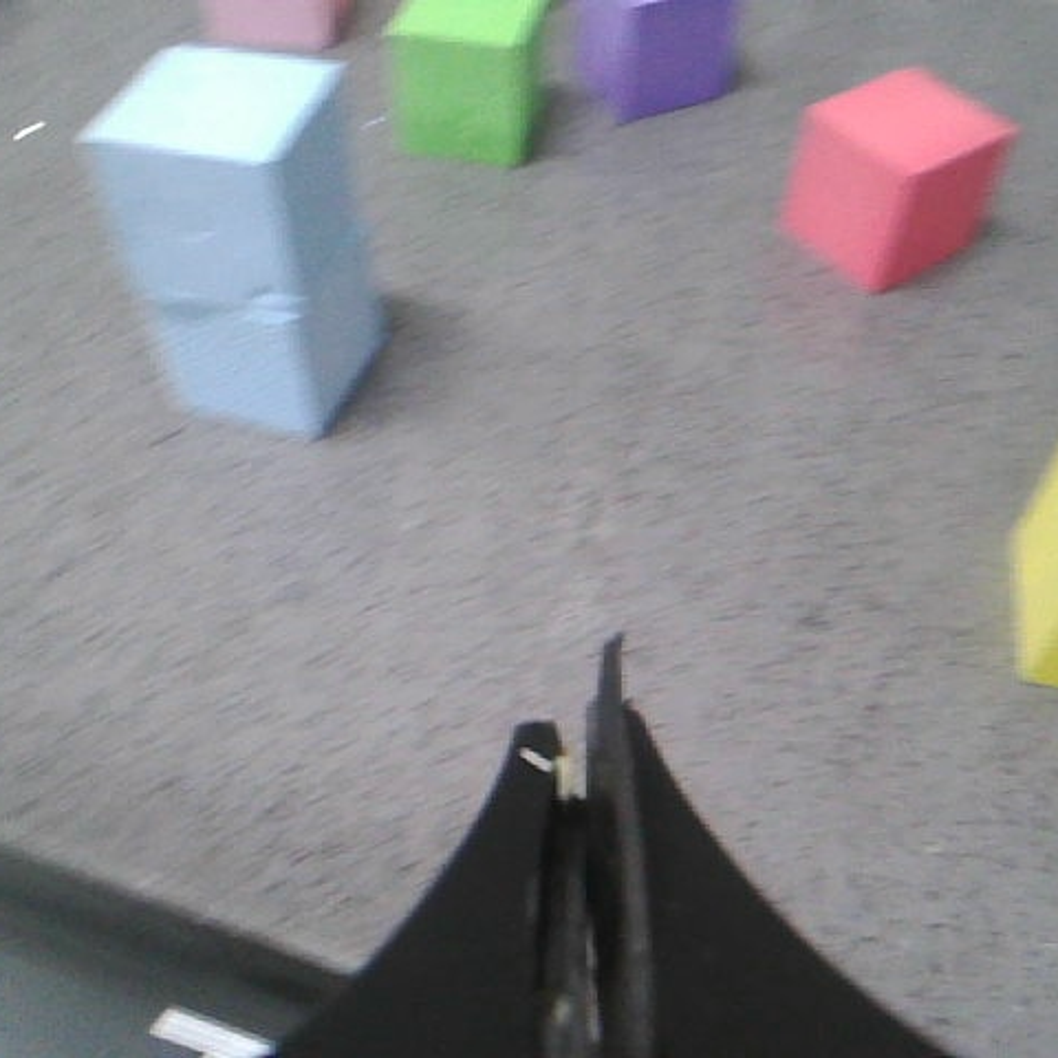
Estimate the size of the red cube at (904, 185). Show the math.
Physical size ~ 9.3 cm
Endpoints: (802, 124), (976, 228)
Apparent size = sqrt((976 - 802)**2 + (228 - 124)**2) = 203 px
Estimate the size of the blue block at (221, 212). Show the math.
Physical size ~ 8.6 cm
Endpoints: (206, 47), (231, 306)
Apparent size = sqrt((231 - 206)**2 + (306 - 47)**2) = 260 px
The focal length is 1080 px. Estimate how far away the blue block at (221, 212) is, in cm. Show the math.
Depth = focal length * physical size / apparent size = 1080 * 8.6 / 260 = 35.7 cm
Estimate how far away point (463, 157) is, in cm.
53.6
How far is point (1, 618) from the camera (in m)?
0.361
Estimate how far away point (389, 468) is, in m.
0.407
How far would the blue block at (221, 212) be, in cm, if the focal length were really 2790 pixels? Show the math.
Depth = focal length * physical size / apparent size = 2790 * 8.6 / 260 = 92.3 cm
